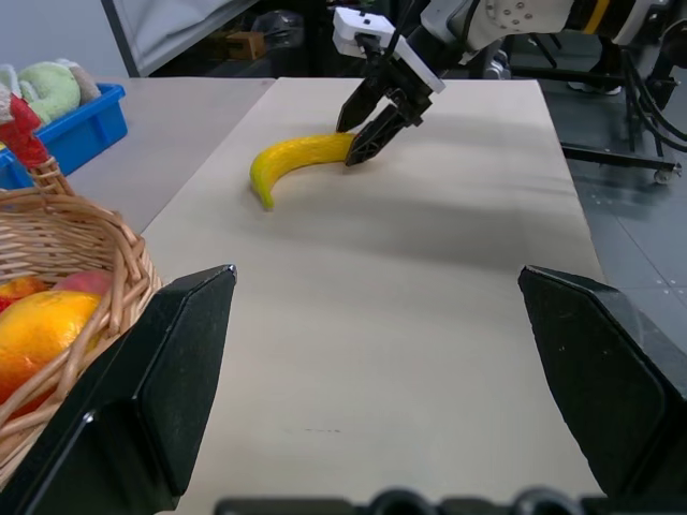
Q1. Pixel (342,204) — depth? Roughly is fine. Say it as you would aloud.
A1. forty centimetres

Q2. What's the depth to pixel (63,67)? Roughly is fine. Say it as you would aloud.
A2. fifty-one centimetres

Q3. Please compare the banana at (291,161) and the table at (408,321) and say which is nearer to the camera.
A3. the table

Q4. Of the two, pixel (20,199) and pixel (359,146), which is closest to the camera?
A4. pixel (20,199)

Q5. distance camera pixel (610,363)
Roughly is fine. Say it as you would aloud.
A5. seven centimetres

Q6. how far away is pixel (464,319) from the camera in this shot
Roughly is fine. Say it as you would aloud.
A6. twenty-nine centimetres

Q7. I want to know how far pixel (345,269) is from the camera. Roughly is fine. Say it as you would aloud.
A7. thirty-three centimetres

Q8. The banana at (291,161) from the table at (408,321), distance? Roughly is fine. Say it as you would aloud.
A8. twenty-three centimetres

